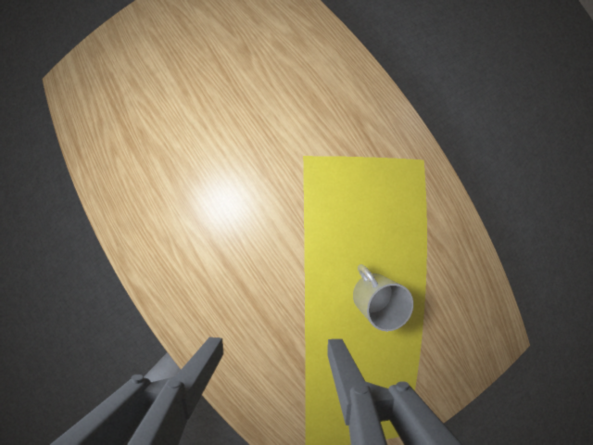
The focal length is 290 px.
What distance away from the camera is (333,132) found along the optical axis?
526 mm

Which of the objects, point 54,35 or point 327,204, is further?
point 54,35

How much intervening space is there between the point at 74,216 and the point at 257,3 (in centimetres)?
148.0

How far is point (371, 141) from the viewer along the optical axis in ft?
1.73

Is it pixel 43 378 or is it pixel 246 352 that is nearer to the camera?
pixel 246 352

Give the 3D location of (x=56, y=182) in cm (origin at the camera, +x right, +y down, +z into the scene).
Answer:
(-144.5, -24.3, 128.7)

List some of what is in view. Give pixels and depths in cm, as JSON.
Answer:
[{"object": "mug", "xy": [384, 303], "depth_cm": 52.0}]

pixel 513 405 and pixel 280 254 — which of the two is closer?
pixel 280 254

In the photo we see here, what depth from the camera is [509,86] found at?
4.531 feet

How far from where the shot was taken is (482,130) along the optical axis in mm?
1366

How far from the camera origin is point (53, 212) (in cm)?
128.3

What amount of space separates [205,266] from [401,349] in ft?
1.41

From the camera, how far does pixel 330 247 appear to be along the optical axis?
1.714ft

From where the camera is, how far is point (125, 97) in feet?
1.69

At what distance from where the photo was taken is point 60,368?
126.6 cm

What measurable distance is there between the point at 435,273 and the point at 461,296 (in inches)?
3.65

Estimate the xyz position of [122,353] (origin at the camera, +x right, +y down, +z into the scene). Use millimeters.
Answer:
(-980, 740, 1287)

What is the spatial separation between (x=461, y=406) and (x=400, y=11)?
78.00 inches
